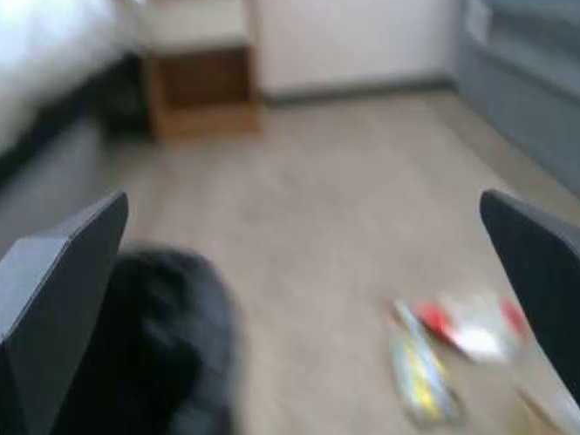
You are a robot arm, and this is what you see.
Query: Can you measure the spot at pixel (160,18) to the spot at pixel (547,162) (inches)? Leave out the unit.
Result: 48.8
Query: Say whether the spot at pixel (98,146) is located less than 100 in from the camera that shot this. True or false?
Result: True.
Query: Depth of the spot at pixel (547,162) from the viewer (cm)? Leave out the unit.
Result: 115.3
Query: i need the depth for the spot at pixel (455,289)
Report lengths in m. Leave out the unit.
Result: 0.831
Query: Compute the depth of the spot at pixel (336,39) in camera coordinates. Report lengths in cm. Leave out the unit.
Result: 182.0
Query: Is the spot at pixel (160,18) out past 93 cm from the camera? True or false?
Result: True.
